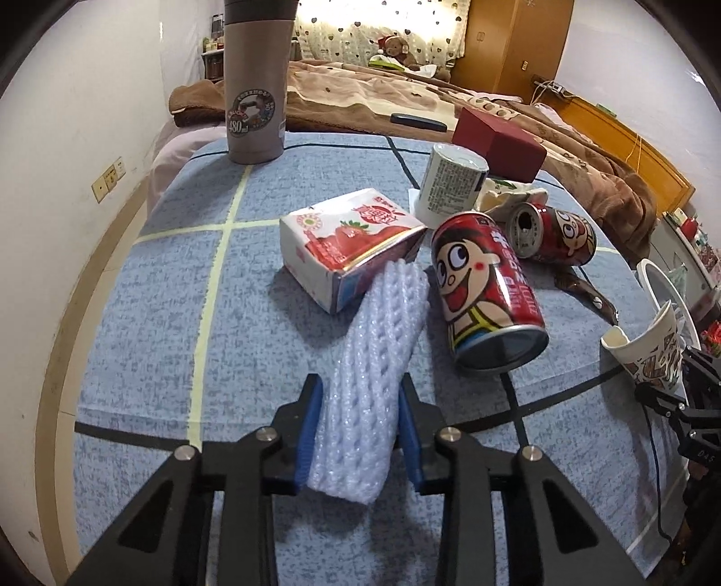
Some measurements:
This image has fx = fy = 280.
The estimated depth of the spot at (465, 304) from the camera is 12.1cm.
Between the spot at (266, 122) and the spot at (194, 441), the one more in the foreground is the spot at (194, 441).
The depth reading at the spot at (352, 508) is 9.5cm.
